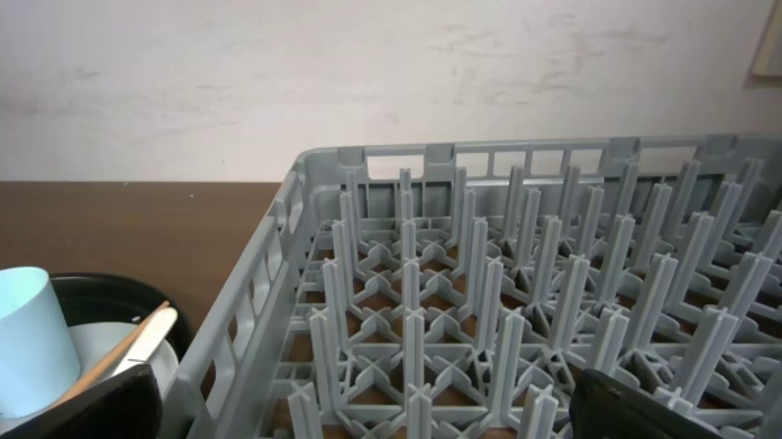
Prompt: How far in the gripper's pointing direction does the light-blue cup at pixel (4,341) lie beyond the fingertips?
A) 13.4 centimetres
B) 6.2 centimetres
C) 1.3 centimetres
D) 2.9 centimetres
Response: A

Prompt: side-to-side offset of the light-blue cup at pixel (4,341) from fingertips
A) 21.9 centimetres left
B) 21.9 centimetres right
Response: A

